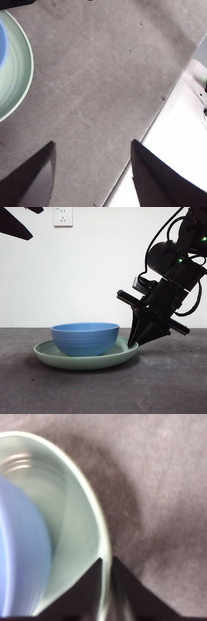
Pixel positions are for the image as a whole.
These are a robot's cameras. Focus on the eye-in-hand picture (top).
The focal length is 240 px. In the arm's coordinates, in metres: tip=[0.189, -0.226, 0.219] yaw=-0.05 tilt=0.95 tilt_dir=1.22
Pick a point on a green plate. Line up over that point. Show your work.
Green plate: at (17, 83)
Going straight down, the gripper lands at: (28, 196)
Error right in the image ≈ -0.036 m
Error up in the image ≈ 0.129 m
Image right, in the arm's axes = (cos(yaw), sin(yaw)) = (cos(-0.05), sin(-0.05)) = (0.999, -0.050)
Image up, in the arm's axes = (-sin(yaw), cos(yaw)) = (0.050, 0.999)
Move = error right * image right + error up * image up = -0.036 * (0.999, -0.050) + 0.129 * (0.050, 0.999) = (-0.030, 0.131) m
Target = tip + move = (0.189, -0.226) + (-0.030, 0.131) = (0.159, -0.095) m
Length of the move = sqrt((-0.030)^2 + 0.131^2) = 0.134 m
Already lined up (within 0.02 m)? 0.134 >= 0.02, so no
